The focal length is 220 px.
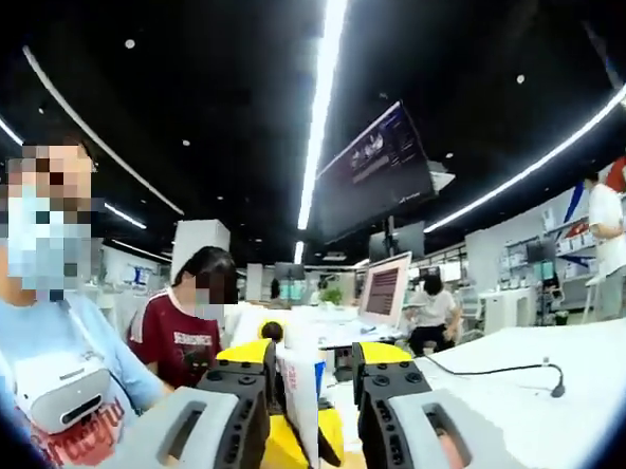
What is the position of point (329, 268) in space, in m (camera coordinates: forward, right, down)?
(5.745, 0.424, 0.890)

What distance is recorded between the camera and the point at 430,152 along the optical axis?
104.93 inches

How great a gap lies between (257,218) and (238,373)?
4.760m

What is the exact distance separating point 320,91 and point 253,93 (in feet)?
2.559

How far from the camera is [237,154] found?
110.80 inches

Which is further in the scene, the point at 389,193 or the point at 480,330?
the point at 480,330

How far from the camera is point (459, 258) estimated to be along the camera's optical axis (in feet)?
16.739

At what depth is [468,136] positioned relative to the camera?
7.336ft

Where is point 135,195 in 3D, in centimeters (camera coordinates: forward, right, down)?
(345.2, -360.5, -81.4)

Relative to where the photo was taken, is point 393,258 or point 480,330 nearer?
point 393,258

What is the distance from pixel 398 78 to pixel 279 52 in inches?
45.36

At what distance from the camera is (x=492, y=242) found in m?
4.242

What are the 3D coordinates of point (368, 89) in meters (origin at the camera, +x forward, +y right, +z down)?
(1.878, 0.557, -1.486)

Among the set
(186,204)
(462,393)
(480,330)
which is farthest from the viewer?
(186,204)

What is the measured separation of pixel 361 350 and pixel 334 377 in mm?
535

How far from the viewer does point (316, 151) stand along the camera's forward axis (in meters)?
2.425

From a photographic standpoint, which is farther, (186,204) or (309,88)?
(186,204)

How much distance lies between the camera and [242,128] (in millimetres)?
2356

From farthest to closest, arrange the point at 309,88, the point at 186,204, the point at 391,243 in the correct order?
the point at 186,204, the point at 309,88, the point at 391,243

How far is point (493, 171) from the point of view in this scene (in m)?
2.781

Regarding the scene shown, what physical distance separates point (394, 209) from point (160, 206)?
4.851 meters

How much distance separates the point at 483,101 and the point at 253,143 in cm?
290.1

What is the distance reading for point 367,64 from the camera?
1597 millimetres
